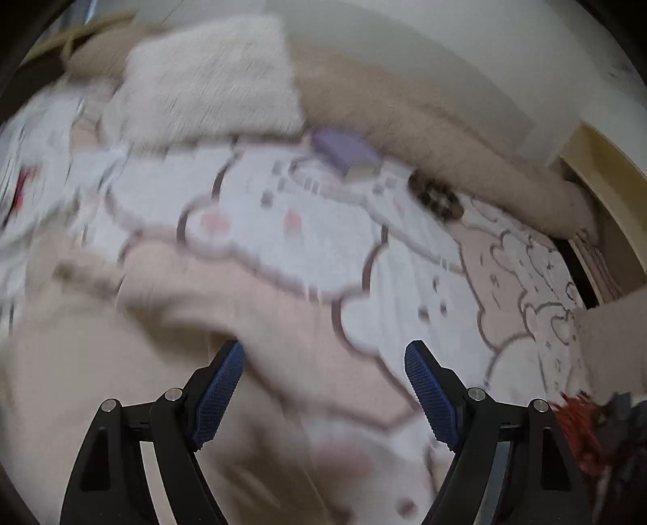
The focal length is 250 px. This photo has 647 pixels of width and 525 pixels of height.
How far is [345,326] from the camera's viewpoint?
278 millimetres

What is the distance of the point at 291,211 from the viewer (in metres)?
0.355

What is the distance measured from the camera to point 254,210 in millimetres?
332

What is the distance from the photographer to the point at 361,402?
0.233m

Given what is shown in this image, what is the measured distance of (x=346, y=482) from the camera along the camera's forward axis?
7.01 inches

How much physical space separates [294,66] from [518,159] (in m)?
0.899

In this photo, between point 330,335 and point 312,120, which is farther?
point 312,120

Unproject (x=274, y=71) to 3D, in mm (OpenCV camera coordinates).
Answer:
(-104, -417, 368)

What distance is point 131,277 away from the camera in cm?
21.9

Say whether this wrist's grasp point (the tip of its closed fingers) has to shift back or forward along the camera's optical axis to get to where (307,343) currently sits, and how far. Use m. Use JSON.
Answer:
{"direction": "forward", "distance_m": 0.123}

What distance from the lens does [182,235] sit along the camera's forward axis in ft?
0.892

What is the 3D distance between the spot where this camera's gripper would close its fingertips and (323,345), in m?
0.132

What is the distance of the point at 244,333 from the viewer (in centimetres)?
23.6

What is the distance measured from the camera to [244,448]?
0.173 metres

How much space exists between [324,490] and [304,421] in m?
0.076

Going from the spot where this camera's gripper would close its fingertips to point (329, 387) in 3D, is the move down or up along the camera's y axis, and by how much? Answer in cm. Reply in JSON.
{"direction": "down", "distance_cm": 7.4}

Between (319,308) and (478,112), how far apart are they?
3.239 feet

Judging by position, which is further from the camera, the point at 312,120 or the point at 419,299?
the point at 312,120

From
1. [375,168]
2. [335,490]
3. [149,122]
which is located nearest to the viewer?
[335,490]

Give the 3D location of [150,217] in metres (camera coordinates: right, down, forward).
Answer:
(-0.236, -0.081, 0.269)

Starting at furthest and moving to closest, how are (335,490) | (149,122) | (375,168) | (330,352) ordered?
1. (375,168)
2. (149,122)
3. (330,352)
4. (335,490)

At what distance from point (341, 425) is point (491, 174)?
2.574 feet

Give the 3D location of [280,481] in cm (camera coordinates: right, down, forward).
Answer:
(-4.0, 18.3, 16.4)

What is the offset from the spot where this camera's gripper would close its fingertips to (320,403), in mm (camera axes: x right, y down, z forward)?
(-6, 86, 92)

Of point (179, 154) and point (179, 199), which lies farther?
point (179, 154)

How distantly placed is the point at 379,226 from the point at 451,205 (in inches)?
8.59
